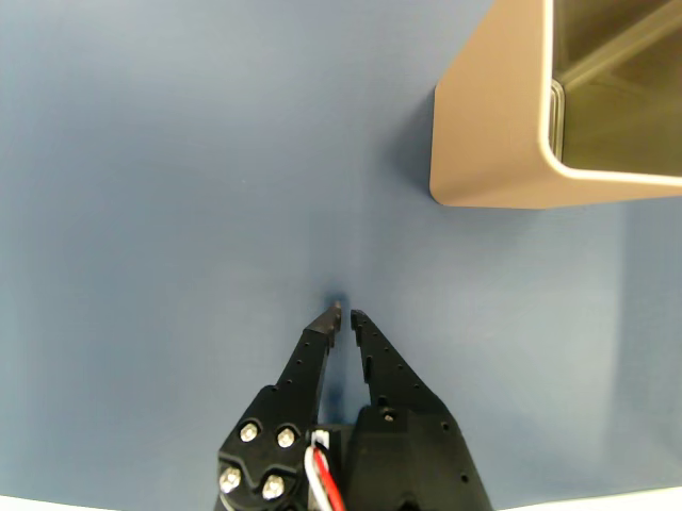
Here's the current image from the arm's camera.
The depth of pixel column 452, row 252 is 155 mm.
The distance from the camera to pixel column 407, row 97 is 152 mm.
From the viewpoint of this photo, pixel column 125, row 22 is 147 mm away.
